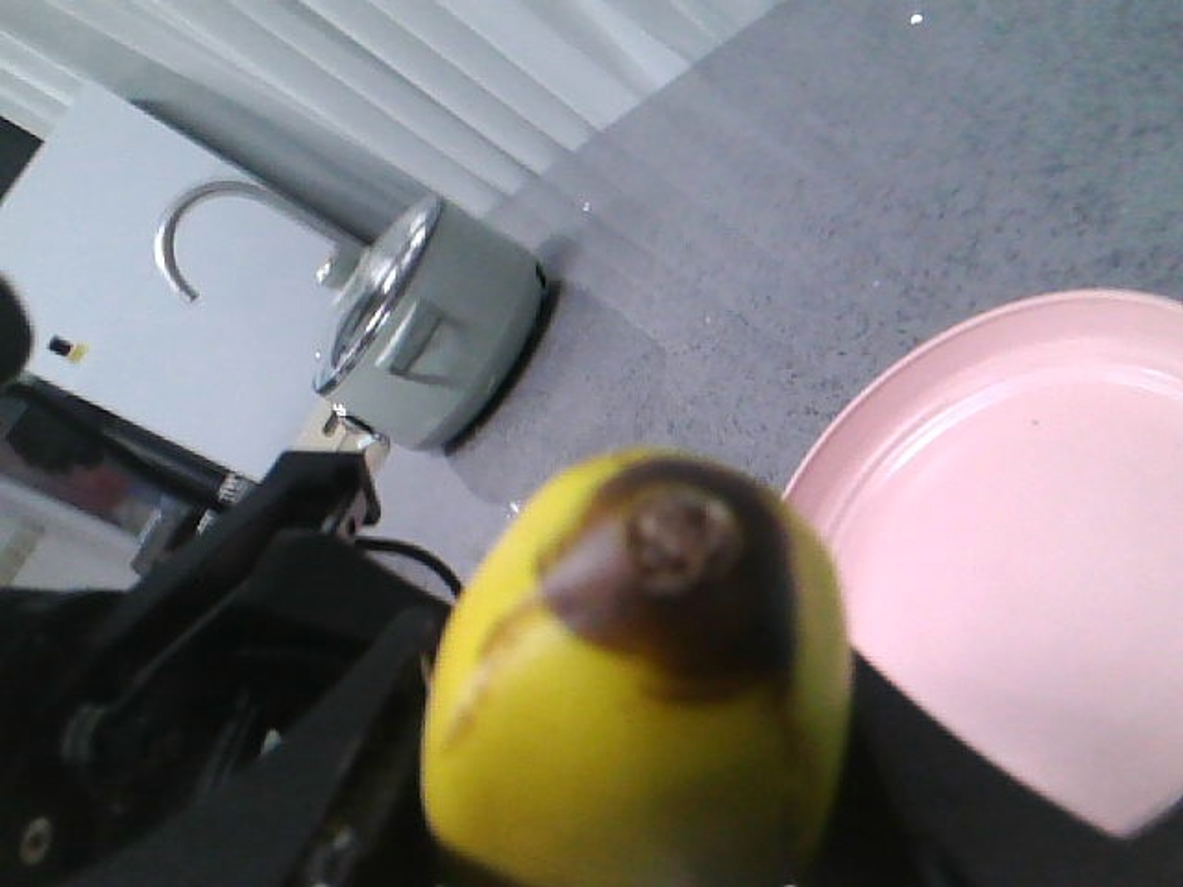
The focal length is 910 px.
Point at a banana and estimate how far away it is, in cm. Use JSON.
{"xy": [638, 706], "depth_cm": 6.6}
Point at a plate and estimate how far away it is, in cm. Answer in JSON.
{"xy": [991, 494], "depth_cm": 32.8}
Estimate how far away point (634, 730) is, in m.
0.065
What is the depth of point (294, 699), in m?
0.164
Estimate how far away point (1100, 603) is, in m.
0.273
